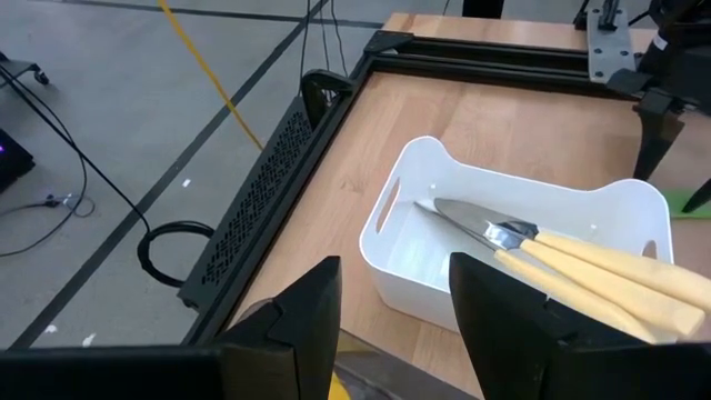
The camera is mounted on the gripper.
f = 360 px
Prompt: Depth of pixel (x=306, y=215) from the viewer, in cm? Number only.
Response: 37.8

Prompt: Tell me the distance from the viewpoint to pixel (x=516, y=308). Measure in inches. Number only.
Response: 2.8

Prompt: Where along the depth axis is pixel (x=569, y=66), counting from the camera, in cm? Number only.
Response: 46.5

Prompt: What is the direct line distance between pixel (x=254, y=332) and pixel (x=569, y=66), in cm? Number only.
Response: 53.8

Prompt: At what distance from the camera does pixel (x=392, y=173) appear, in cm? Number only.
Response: 29.4

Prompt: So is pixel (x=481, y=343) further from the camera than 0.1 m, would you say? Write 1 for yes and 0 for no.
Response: 0

